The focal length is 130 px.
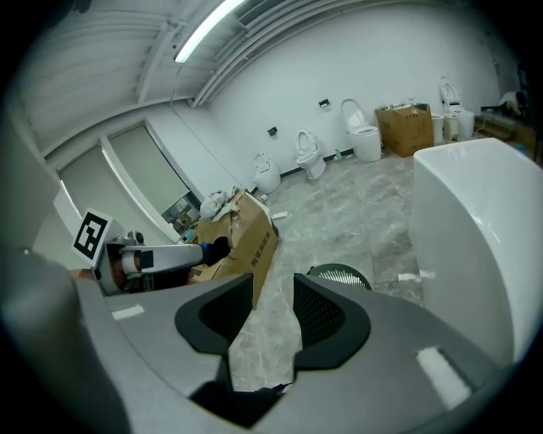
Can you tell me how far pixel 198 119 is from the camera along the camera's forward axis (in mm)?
2132

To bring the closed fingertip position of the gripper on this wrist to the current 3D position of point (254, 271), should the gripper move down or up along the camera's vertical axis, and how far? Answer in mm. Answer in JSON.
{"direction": "down", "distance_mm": 413}

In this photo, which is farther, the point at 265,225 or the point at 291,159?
the point at 291,159

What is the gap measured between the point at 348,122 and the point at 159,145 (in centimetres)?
310.6

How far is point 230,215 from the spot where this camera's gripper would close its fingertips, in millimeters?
857

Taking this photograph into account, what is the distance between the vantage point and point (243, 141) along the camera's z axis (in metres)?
2.62

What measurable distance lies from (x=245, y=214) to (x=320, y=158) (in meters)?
1.76

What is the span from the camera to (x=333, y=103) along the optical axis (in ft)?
5.40

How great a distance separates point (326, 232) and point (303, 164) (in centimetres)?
114.5

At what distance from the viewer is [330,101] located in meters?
1.63

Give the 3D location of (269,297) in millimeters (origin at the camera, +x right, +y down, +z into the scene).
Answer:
(-21, 657, 875)

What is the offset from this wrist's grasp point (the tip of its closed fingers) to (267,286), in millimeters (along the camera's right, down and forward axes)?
(-29, 559, 856)

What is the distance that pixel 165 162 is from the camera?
1.72 metres

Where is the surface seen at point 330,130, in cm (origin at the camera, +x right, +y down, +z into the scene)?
(103.5, -145.5, 194.6)

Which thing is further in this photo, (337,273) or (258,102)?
(258,102)

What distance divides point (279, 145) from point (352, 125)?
4.580 feet

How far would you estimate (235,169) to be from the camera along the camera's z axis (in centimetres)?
273.5

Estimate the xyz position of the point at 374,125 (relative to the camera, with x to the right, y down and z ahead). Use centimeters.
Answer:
(172.7, -145.5, 158.2)

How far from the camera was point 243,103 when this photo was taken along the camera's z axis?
208.7cm

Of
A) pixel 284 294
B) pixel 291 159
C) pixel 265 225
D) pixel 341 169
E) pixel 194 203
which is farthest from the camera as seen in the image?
pixel 291 159

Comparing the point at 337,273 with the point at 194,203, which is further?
the point at 194,203

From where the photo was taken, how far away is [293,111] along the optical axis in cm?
195.3

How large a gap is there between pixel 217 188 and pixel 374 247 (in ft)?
8.06

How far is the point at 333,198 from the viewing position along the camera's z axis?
1381 mm

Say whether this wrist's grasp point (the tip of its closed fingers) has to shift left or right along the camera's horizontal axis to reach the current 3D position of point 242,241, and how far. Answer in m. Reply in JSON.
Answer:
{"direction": "left", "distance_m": 0.208}

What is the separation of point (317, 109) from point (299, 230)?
207.7 centimetres

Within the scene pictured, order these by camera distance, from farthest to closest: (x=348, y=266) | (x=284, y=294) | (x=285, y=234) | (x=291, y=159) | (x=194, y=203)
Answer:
(x=291, y=159) > (x=194, y=203) > (x=285, y=234) > (x=284, y=294) > (x=348, y=266)
